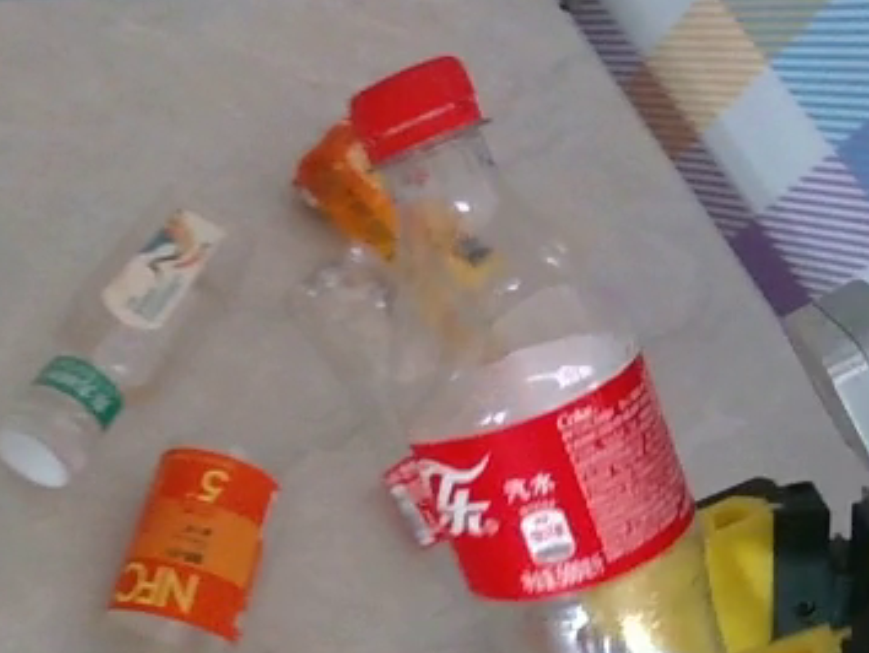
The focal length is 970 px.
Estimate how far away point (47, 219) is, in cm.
52.4
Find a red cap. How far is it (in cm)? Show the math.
Position in the image: (418, 104)
Opposite edges: (357, 131), (471, 84)
Size in the image = sqrt((471 - 357)^2 + (131 - 84)^2) = 123 px
Real size ≈ 2.9 cm
Distance = focal length * real size / size in the image = 970 * 2.9 / 123 = 22.9 cm
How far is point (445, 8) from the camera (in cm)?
75.4
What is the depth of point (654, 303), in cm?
68.7
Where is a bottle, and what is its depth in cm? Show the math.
Position in the image: (524, 396)
Opposite edges: (454, 549), (676, 457)
Size in the image = sqrt((676 - 454)^2 + (549 - 457)^2) = 240 px
Real size ≈ 5.9 cm
Distance = focal length * real size / size in the image = 970 * 5.9 / 240 = 23.8 cm
